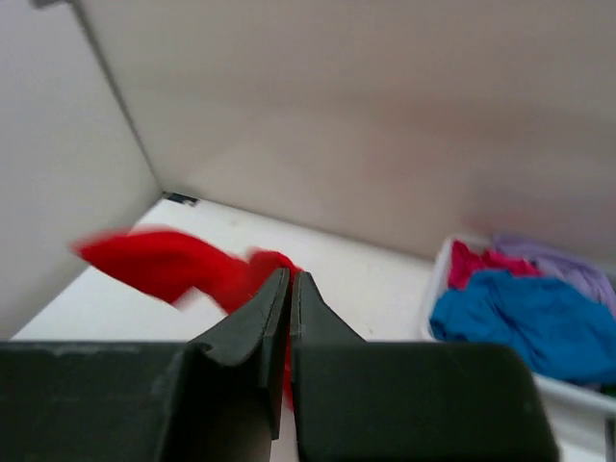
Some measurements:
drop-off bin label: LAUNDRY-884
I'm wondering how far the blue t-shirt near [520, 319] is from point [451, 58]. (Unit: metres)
0.432 m.
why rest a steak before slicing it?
So it keeps more of its juices.
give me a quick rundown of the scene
A black gripper is over a white table with a red piece of fabric at its fingertips. On the right is a white bin with blue, purple and dark pink fabric in it. Plain pale walls surround the table, and a small dark object sits in the far corner.
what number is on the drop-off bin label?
The drop-off bin label number is 884.
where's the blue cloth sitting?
It's in the white bin on the right, next to the other bundled cloths.
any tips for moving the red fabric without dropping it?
Pinch a thick fold and lift slowly.
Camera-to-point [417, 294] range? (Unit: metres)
0.799 m.
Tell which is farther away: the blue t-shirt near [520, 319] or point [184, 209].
Point [184, 209].
